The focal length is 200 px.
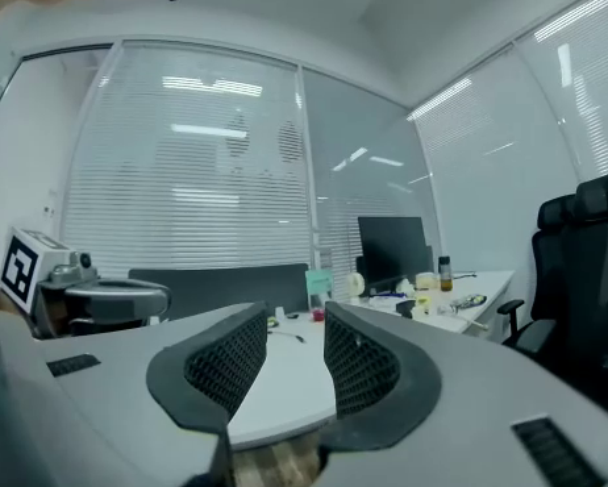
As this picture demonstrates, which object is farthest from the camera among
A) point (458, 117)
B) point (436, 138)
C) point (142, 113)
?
point (436, 138)

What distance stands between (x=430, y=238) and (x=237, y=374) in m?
1.887

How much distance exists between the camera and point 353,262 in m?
1.185

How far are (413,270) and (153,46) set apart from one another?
7.341 feet

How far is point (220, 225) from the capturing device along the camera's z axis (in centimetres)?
88.7

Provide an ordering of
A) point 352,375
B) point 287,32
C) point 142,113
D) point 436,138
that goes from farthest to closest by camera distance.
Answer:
point 436,138
point 287,32
point 142,113
point 352,375

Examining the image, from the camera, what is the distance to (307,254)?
1.082m

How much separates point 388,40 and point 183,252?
295.2cm

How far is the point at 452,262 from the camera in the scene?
158.0cm

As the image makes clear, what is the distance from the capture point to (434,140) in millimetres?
1529

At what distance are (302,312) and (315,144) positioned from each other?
97.3cm

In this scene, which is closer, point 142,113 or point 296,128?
point 142,113

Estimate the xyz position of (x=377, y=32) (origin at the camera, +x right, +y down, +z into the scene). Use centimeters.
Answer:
(100.4, -258.4, 158.1)

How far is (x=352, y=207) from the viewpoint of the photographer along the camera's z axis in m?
1.224

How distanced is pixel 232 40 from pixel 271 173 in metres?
1.062

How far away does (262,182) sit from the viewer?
98.8 centimetres

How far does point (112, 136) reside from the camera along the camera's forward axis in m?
0.631

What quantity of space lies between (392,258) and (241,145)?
1.064 m

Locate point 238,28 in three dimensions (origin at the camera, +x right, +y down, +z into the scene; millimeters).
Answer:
(-462, -1566, 893)

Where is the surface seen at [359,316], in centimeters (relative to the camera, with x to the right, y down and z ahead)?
(2.8, 3.7, 9.8)

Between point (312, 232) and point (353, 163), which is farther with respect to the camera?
point (353, 163)

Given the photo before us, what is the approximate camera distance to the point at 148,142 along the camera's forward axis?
72.2 centimetres

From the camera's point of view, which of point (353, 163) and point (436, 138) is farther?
point (436, 138)
